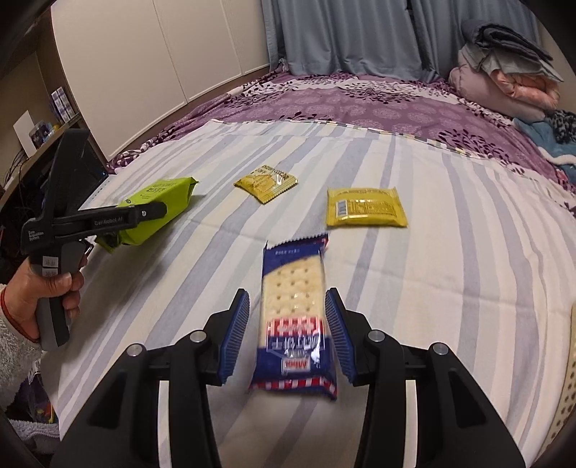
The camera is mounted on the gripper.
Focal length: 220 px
- Taking depth into account, what's the distance between pixel (366, 339) and pixel (159, 364)? Tell me briefly.
- About 7.8 cm.
- Estimate how far from the lens pixel (366, 339) is. Tell me briefly.
- I'd say 7.1 cm.
- Which has the lower depth value, pixel (329, 272) or pixel (397, 305)? Tell me briefly.
- Closer: pixel (397, 305)
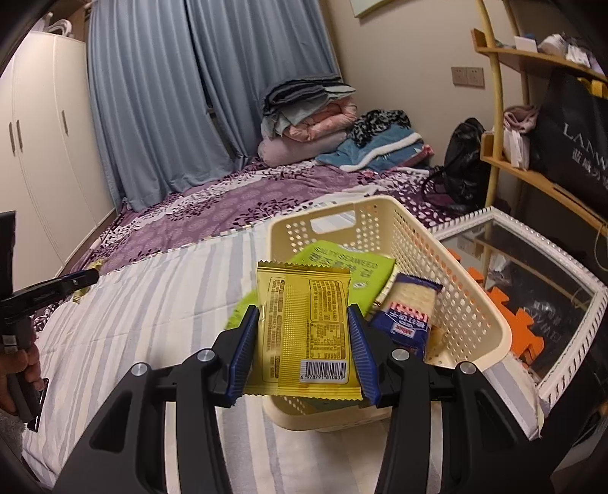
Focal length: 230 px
- Taking depth into account, what's the distance between pixel (405, 106) and pixel (474, 93)? Tell me briefly.
- About 48.6 cm.
- Estimate how far from the lens pixel (124, 211) is. Tell me briefly.
- I'd say 134.3 cm.
- Which has the lower depth value, pixel (257, 186) or pixel (474, 93)? Tell me briefly.
- Closer: pixel (474, 93)
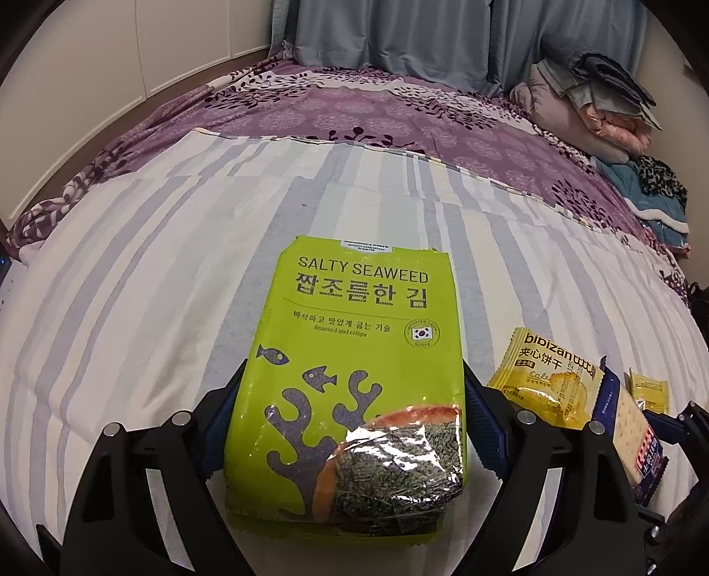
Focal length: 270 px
- Taking depth into account, what's the distance between pixel (368, 436) and pixel (414, 112)? Tell me briefly.
- About 72.1 cm.
- Estimate how far from the lens pixel (368, 436) is. Tell me briefly.
- I'd say 7.9 cm.
- Which has the lower depth value, pixel (331, 64) or pixel (414, 112)? Tell me briefly.
- Closer: pixel (414, 112)
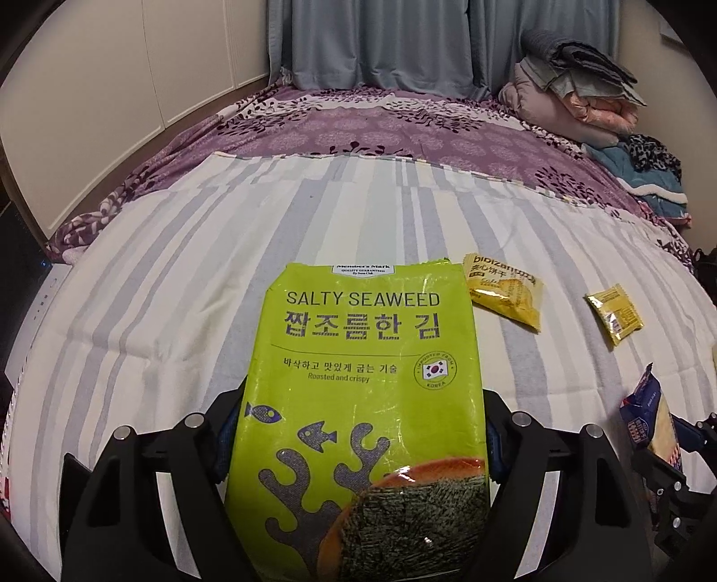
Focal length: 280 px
- Taking depth into account, what's the distance between pixel (520, 192) and pixel (411, 245)? Tell me briefly.
- About 38.0 cm.
- Estimate how far from the lens pixel (520, 192) is. Tell me briefly.
- I'd say 44.9 cm.
- Which has the lower depth value, pixel (295, 509) or pixel (300, 74)? Tell me briefly.
- Closer: pixel (295, 509)
